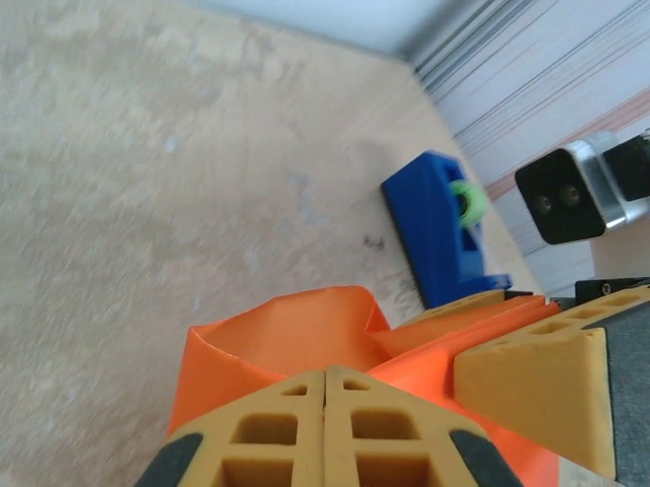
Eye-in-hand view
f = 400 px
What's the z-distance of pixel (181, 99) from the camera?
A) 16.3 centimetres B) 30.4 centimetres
B) 30.4 centimetres
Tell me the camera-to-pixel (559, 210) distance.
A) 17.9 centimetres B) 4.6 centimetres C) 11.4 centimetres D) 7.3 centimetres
A) 17.9 centimetres
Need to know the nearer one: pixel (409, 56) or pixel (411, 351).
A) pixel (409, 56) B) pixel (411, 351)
B) pixel (411, 351)
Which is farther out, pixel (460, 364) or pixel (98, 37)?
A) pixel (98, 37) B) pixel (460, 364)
A) pixel (98, 37)
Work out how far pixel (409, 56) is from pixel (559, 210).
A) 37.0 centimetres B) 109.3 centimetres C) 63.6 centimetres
C) 63.6 centimetres
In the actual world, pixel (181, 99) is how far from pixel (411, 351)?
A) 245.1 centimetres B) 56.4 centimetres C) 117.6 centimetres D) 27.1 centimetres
D) 27.1 centimetres
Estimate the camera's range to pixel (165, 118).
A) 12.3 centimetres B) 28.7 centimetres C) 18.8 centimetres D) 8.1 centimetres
B) 28.7 centimetres
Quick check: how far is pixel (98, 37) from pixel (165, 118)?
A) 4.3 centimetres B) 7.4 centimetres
B) 7.4 centimetres
